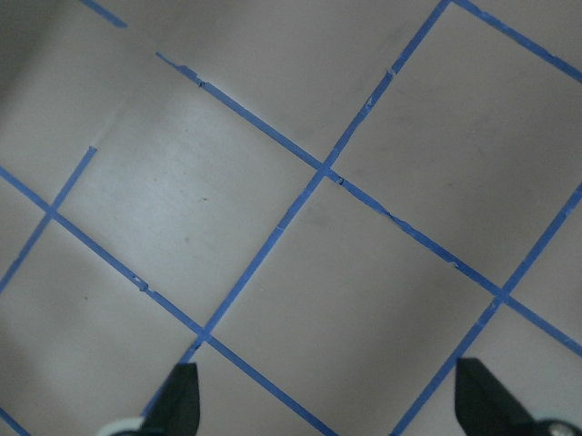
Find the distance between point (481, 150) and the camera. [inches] Around 18in.
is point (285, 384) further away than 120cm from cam No.
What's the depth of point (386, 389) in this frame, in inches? Around 19in.
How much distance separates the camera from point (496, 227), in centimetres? Around 46cm.
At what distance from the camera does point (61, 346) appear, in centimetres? Around 53cm.
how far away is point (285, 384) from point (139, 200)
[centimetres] Around 28cm.
